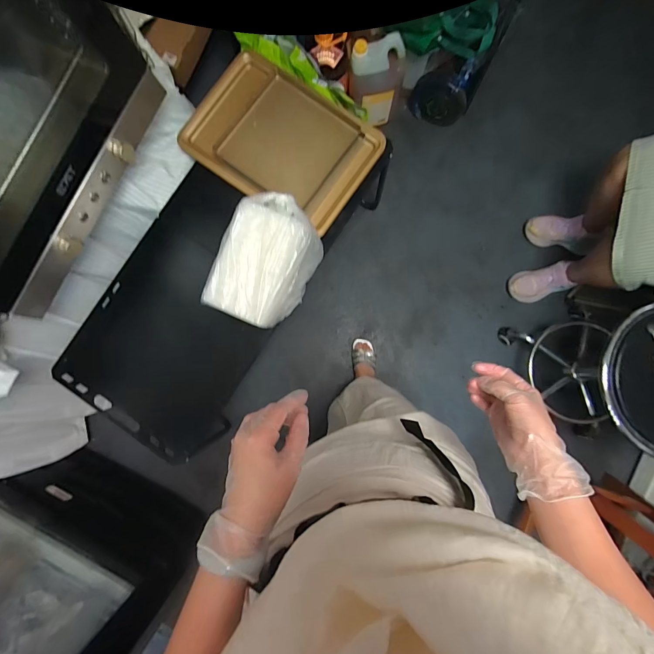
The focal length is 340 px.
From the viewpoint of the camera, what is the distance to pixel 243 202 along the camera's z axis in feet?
2.62

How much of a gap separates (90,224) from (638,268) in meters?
1.38

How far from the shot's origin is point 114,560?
1020 millimetres

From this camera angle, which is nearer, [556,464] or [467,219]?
[556,464]

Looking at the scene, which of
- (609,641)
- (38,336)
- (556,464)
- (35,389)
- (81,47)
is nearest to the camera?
(609,641)

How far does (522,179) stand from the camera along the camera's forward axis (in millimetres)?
1446

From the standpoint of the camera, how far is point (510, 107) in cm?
143.9

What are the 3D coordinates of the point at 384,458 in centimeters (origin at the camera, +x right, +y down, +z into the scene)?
(7.0, 15.9, 41.7)

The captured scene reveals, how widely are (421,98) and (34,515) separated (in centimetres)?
195.7

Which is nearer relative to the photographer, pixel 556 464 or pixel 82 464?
pixel 556 464

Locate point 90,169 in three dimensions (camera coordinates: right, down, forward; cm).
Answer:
(-49.9, -33.2, 72.6)

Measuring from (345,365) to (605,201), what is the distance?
38.66 inches

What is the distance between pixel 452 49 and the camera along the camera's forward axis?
116.8cm

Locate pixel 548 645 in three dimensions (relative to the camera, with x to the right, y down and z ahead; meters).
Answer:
(0.102, 0.147, 0.159)

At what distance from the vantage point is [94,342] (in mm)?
953

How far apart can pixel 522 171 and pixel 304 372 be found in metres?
1.25

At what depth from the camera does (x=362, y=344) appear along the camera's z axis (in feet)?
4.43

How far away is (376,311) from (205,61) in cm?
110.1

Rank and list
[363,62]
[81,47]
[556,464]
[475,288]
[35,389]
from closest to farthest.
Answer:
[556,464] → [81,47] → [35,389] → [363,62] → [475,288]

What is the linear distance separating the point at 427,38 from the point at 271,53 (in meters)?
0.53

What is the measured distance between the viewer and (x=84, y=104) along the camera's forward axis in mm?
678

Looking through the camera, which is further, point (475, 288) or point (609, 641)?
point (475, 288)

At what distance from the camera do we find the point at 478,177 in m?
1.47
